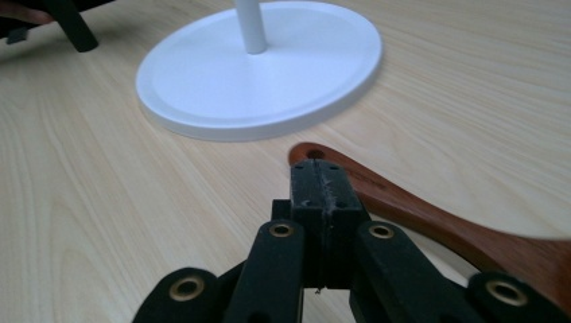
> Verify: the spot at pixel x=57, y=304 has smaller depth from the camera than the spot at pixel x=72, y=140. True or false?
true
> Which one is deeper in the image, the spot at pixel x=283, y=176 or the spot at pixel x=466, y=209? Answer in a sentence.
Of the two, the spot at pixel x=466, y=209 and the spot at pixel x=283, y=176, the farther is the spot at pixel x=283, y=176.
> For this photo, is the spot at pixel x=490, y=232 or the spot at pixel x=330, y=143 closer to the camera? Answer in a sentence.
Of the spot at pixel x=490, y=232 and the spot at pixel x=330, y=143, the shallower in depth is the spot at pixel x=490, y=232.
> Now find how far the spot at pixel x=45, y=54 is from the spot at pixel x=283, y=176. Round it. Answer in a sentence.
The Euclidean distance from the spot at pixel x=283, y=176 to the spot at pixel x=45, y=54 measures 34 cm.
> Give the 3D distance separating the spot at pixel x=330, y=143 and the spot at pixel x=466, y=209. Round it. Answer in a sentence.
Measured in 3D, the distance from the spot at pixel x=330, y=143 to the spot at pixel x=466, y=209 is 8 cm.
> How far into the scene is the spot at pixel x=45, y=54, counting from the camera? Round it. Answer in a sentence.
Relative to the camera, the spot at pixel x=45, y=54 sits at a depth of 33 cm.
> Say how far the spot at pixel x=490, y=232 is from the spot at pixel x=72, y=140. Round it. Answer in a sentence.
Going straight from the spot at pixel x=490, y=232 to the spot at pixel x=72, y=140 covers 27 cm.
